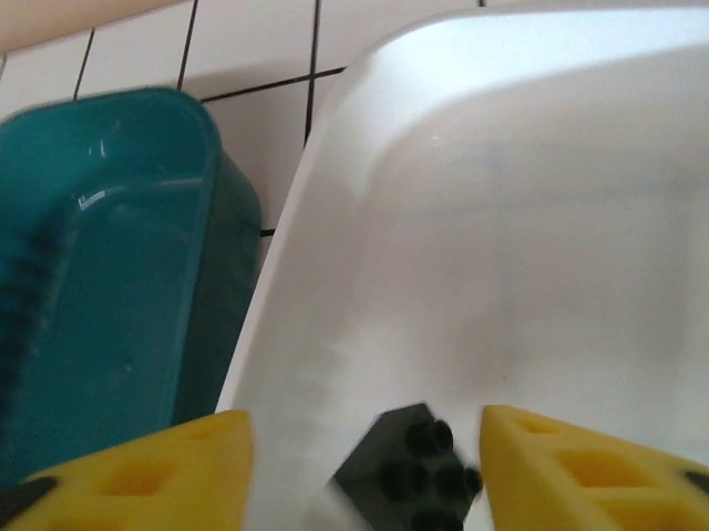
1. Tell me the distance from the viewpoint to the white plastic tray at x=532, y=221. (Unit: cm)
19.1 cm from the camera.
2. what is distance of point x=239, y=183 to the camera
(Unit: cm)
Roughly 20.6 cm.
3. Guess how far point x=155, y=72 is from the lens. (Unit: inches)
Somewhere near 12.2 in.
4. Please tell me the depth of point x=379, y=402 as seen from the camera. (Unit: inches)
It's roughly 7.3 in from the lens.
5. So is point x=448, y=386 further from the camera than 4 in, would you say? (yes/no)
yes
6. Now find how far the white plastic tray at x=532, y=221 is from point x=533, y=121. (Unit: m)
Roughly 0.044 m.
